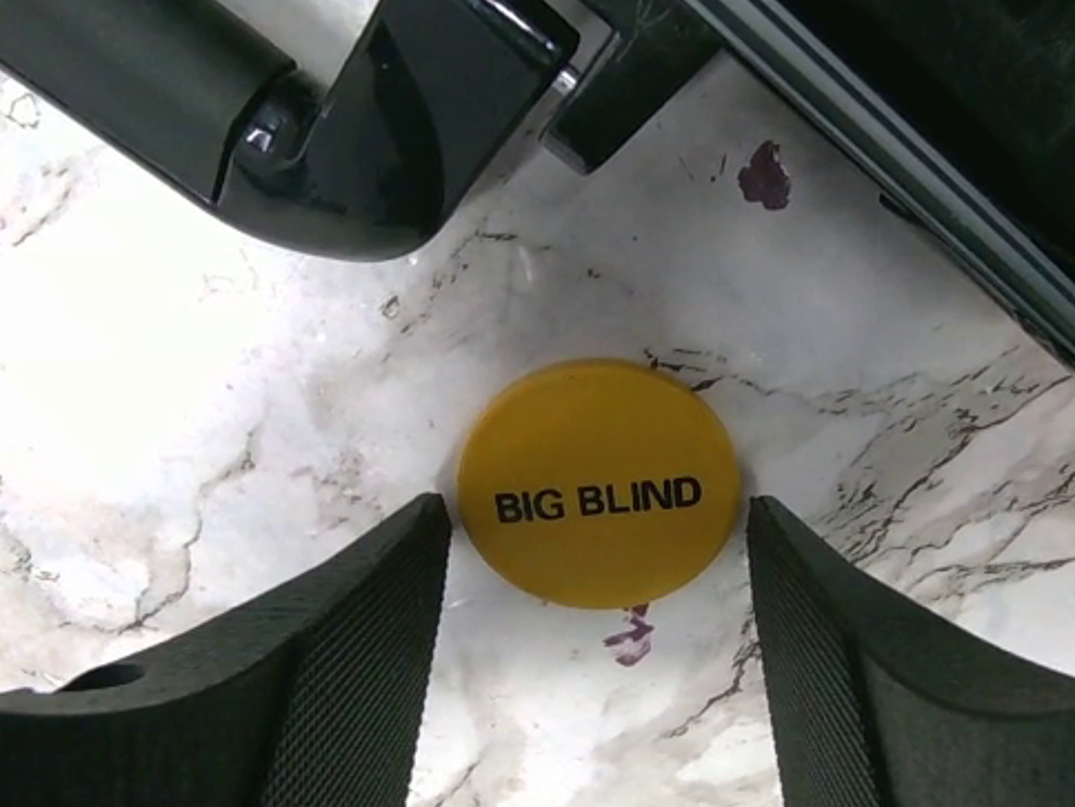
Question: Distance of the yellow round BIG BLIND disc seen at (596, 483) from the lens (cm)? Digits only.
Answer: 14.4

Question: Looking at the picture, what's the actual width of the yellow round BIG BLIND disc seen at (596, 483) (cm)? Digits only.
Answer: 4.6

